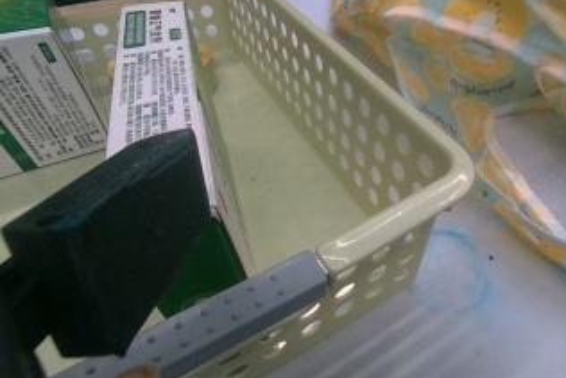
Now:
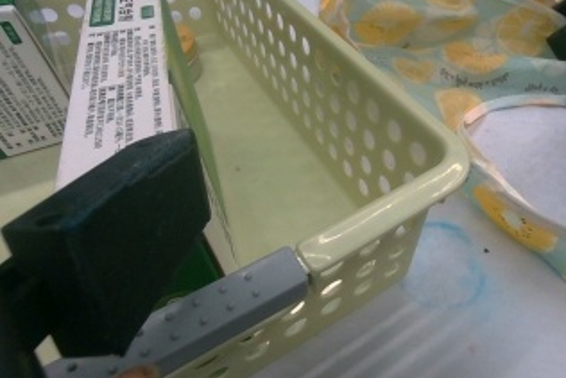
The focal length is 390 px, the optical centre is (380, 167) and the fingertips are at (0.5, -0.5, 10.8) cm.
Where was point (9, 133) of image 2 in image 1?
[41, 145]
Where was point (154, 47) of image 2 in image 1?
[183, 67]
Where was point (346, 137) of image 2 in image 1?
[357, 148]
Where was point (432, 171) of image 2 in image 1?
[439, 181]
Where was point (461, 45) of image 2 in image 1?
[468, 55]
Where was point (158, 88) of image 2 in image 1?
[188, 105]
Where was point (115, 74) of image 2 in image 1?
[149, 92]
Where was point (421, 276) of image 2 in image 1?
[429, 282]
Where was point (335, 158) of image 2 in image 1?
[347, 169]
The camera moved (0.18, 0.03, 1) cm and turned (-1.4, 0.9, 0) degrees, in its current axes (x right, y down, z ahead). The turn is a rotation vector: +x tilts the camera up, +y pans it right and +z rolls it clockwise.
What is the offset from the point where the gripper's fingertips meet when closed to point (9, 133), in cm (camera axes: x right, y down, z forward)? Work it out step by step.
In image 1: (41, 145)
Lens distortion: small
Without the rotation = (41, 145) rotated by (1.4, -0.9, 0) degrees = (30, 135)
Parallax in x = 30 - 9 = 21 px
Pixels from centre = 30 - 380 = -350 px
Depth = (focal length * move right - pixels from centre * move ahead) / parallax = (390 * 0.18 - (-350) * 1) / 21 = (70.2 - (-350)) / 21 = 420.2 / 21 = 20.0 cm
Right of the camera ~ -19.2 cm
Down from the camera ~ -1.7 cm
From the fingertips = (right, down, depth) - fingertips = (-19.2, -1.7, 20.0) - (0.5, -0.5, 10.8) = (-19.7, -1.2, 9.2) cm
If I closed now, would that point be between the fingertips? no
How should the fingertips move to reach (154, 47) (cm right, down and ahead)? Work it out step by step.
In image 1: (183, 67)
Lens distortion: small
Without the rotation = (183, 67) rotated by (1.4, -0.9, 0) degrees = (174, 56)
Parallax in x = 174 - 154 = 20 px
Pixels from centre = 174 - 380 = -206 px
Depth = (focal length * move right - pixels from centre * move ahead) / parallax = (390 * 0.18 - (-206) * 1) / 20 = (70.2 - (-206)) / 20 = 276.2 / 20 = 13.8 cm
Right of the camera = (x - centre x) * depth / focal length = (154 - 380) * 13.8 / 390 = -8.0 cm
Down from the camera = (y - centre y) * depth / focal length = (47 - 167) * 13.8 / 390 = -4.2 cm
From the fingertips = (right, down, depth) - fingertips = (-8.0, -4.2, 13.8) - (0.5, -0.5, 10.8) = (-8.5, -3.7, 3.0) cm
If I closed now, would that point be between the fingertips? no
